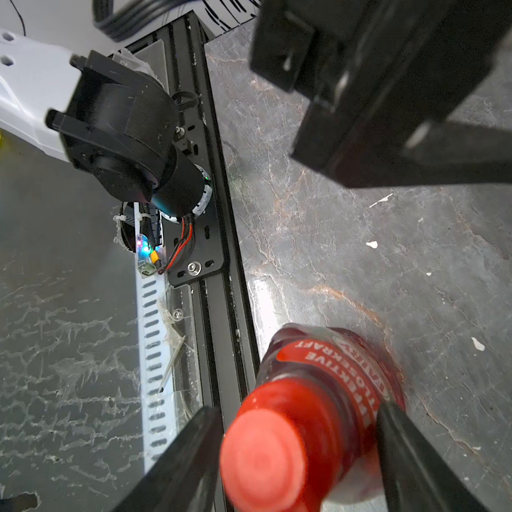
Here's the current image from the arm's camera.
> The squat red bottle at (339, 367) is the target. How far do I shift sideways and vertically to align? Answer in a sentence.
Shift it 1.5cm right and 0.7cm up.
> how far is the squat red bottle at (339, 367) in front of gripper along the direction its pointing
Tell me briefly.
Looks like 1.4cm.
